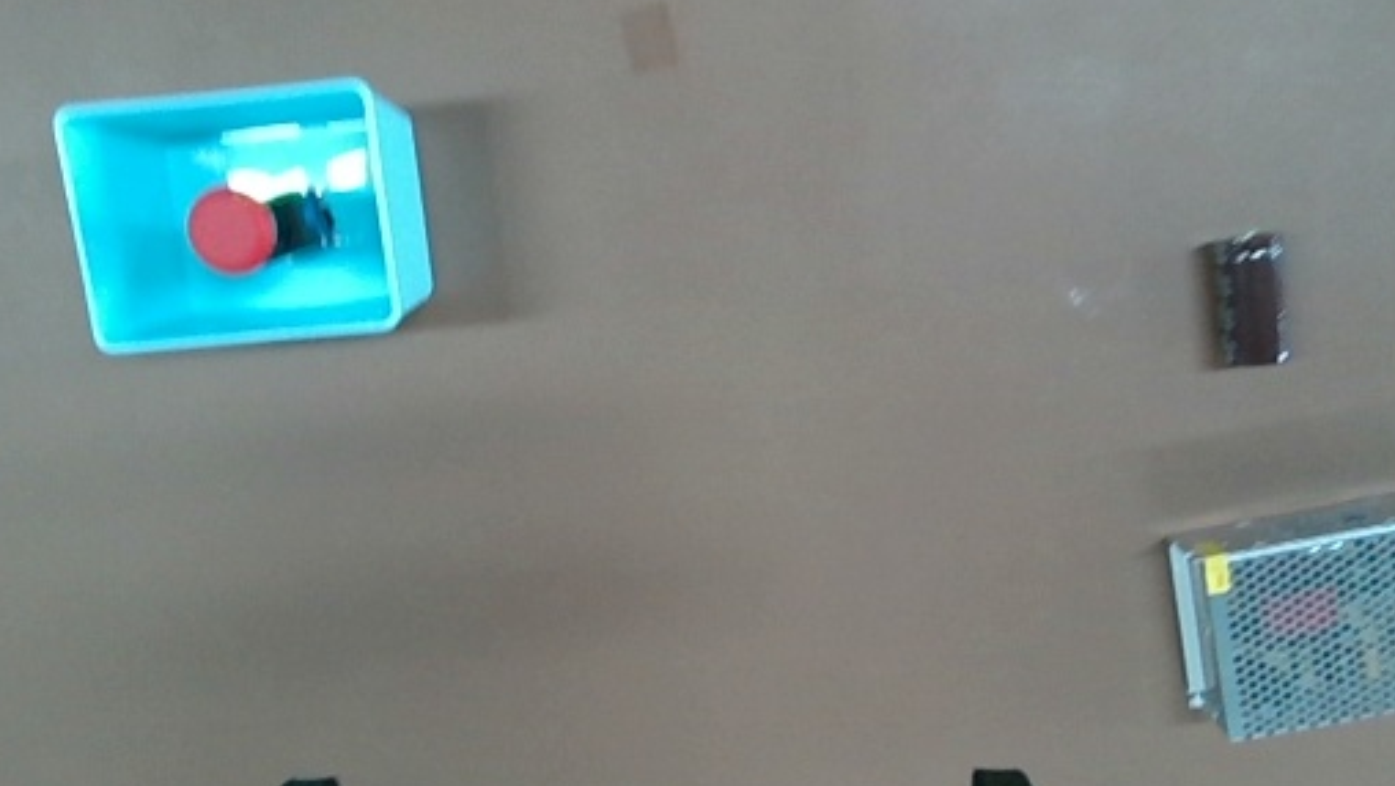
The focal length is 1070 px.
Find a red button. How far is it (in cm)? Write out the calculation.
Location: (232, 232)
Edges: (191, 218), (276, 249)
Apparent size = √((276 − 191)² + (249 − 218)²) = 90 px
True size ≈ 4.0 cm
Depth = focal length × true size / apparent size = 1070 × 4.0 / 90 = 47.6 cm
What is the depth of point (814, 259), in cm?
53.0
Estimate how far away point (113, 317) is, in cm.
49.3
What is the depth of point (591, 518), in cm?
55.9
